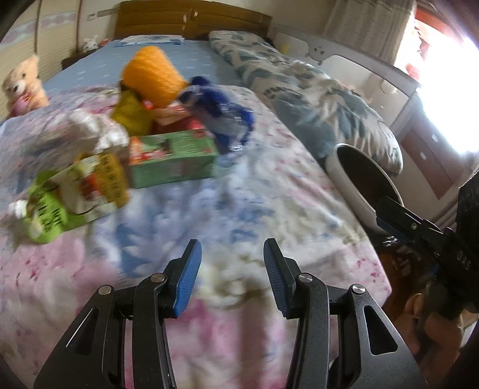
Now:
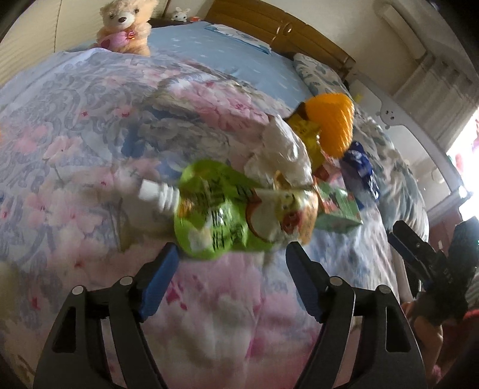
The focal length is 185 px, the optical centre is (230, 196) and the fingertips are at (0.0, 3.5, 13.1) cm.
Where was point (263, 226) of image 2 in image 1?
[72, 202]
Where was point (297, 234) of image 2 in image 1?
[103, 198]
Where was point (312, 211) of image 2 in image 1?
[108, 171]
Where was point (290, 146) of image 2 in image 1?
[85, 127]
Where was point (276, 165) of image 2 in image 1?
[86, 148]
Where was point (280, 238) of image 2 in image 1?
[89, 208]
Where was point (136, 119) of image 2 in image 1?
[24, 165]
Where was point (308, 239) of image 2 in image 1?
[126, 200]
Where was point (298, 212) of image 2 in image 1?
[87, 179]
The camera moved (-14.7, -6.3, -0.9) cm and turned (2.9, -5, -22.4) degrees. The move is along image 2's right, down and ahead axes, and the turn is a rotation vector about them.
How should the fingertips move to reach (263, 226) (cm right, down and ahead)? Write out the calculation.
In image 1: (72, 202)
Lens distortion: too large to triangulate
Estimated depth ≈ 13.9 cm
Right of the camera = (x - centre x) · depth / focal length = (263 - 230) · 13.9 / 185 = 2.5 cm
Down from the camera = (y - centre y) · depth / focal length = (226 - 196) · 13.9 / 185 = 2.3 cm
From the fingertips = (right, down, depth) - fingertips = (2.5, 2.3, 13.9) - (0.0, 3.5, 13.1) = (2.5, -1.2, 0.8) cm
Would the fingertips close on that exact spot? maybe
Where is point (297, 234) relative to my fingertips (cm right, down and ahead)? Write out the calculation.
In image 1: (103, 198)
Lens distortion: too large to triangulate
Estimated depth ≈ 14.9 cm
Right of the camera ≈ 5.7 cm
Down from the camera ≈ 3.2 cm
From the fingertips = (right, down, depth) - fingertips = (5.7, 3.2, 14.9) - (0.0, 3.5, 13.1) = (5.7, -0.3, 1.8) cm
Would the fingertips close on that exact spot? no
